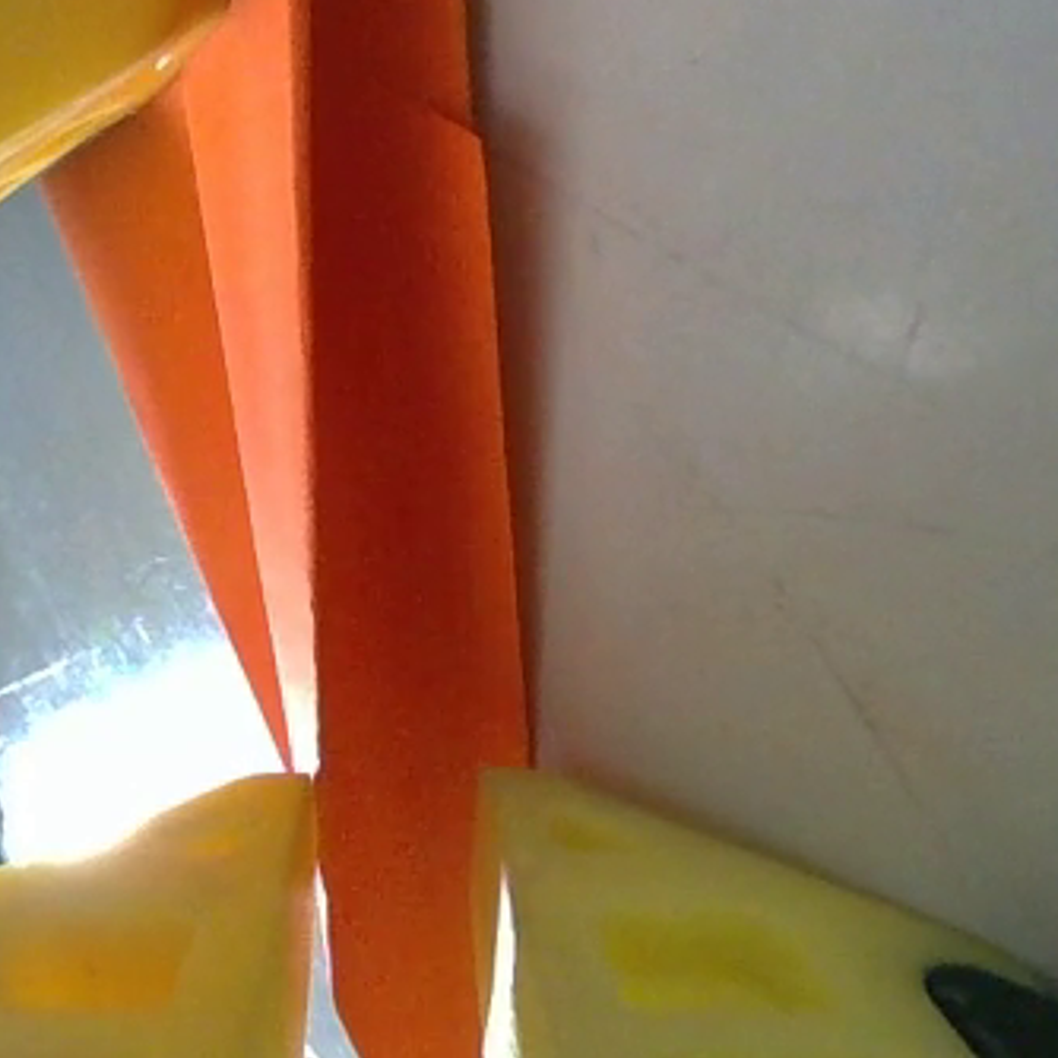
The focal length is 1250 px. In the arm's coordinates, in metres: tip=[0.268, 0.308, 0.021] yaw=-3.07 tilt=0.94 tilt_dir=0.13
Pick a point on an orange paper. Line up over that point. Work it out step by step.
Orange paper: pixel (286, 277)
Going straight down, the gripper lands at: (452, 802)
Offset right in the image ≈ -0.020 m
Offset up in the image ≈ 0.038 m
Image right, in the arm's axes = (cos(yaw), sin(yaw)) = (cos(-3.07), sin(-3.07)) = (-0.997, -0.072)
Image up, in the arm's axes = (-sin(yaw), cos(yaw)) = (0.072, -0.997)
Move = offset right × image right + offset up × image up = -0.020 × (-0.997, -0.072) + 0.038 × (0.072, -0.997) = (0.023, -0.036) m
Goal = tip + move = (0.268, 0.308) + (0.023, -0.036) = (0.291, 0.272) m
Length of the move = √(0.023² + (-0.036)²) = 0.043 m
Lined up before the move (within 0.02 m)? 0.043 ≥ 0.02, so no
